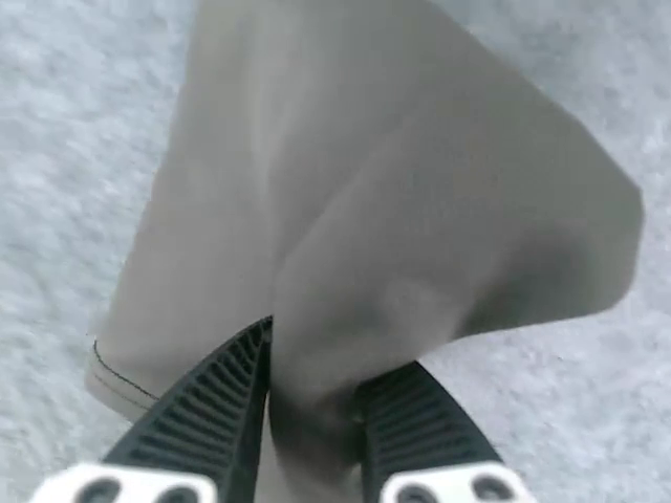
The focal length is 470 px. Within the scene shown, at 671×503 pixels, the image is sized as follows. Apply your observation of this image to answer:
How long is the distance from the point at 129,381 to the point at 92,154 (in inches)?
3.50

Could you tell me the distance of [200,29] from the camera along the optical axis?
0.157 meters

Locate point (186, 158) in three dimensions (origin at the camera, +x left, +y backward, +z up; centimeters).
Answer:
(5.5, -16.4, 3.2)

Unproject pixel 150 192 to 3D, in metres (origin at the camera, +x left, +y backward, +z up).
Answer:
(0.072, -0.175, 0.022)

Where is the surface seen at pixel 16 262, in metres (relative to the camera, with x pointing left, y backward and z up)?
(0.129, -0.185, -0.004)

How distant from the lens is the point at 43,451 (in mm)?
213

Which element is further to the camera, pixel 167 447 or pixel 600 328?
pixel 600 328

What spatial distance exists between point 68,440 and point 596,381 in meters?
0.238

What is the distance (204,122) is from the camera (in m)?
0.160

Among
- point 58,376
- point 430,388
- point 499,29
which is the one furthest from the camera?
point 58,376

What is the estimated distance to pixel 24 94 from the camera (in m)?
0.166

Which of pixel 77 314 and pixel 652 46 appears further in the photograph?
pixel 77 314

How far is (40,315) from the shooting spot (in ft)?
0.632

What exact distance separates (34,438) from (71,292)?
0.249ft

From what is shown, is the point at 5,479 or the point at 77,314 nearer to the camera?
the point at 77,314

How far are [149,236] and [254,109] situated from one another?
0.063m

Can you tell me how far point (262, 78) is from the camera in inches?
6.00

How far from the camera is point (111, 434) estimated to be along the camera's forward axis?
212 millimetres

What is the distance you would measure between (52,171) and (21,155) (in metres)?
0.012

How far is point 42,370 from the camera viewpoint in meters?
0.200

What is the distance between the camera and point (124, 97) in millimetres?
168

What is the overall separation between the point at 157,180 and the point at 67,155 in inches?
1.34

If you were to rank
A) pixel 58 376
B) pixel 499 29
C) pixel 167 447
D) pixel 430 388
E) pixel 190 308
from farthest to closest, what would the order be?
pixel 58 376
pixel 190 308
pixel 499 29
pixel 430 388
pixel 167 447
